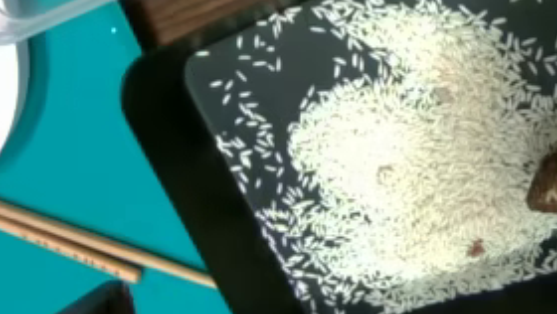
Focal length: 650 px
Which is further off, point (80, 233) or point (241, 90)?
Answer:
Point (80, 233)
Estimate the true distance between point (446, 150) and point (359, 277). Answer in cm.
Answer:
About 8.6 centimeters
Which is the far one, point (168, 293) or point (550, 261)?
Answer:
Point (168, 293)
In the actual world, point (80, 233) is how far from point (241, 90)? Answer in cm.
Answer:
About 13.8 centimeters
Could you estimate how far point (446, 150) is from the camera? Answer in cm.
Answer:
About 29.5 centimeters
Tell me the distance between point (550, 261) and point (168, 293). Answer in cm.
Answer:
About 21.1 centimeters
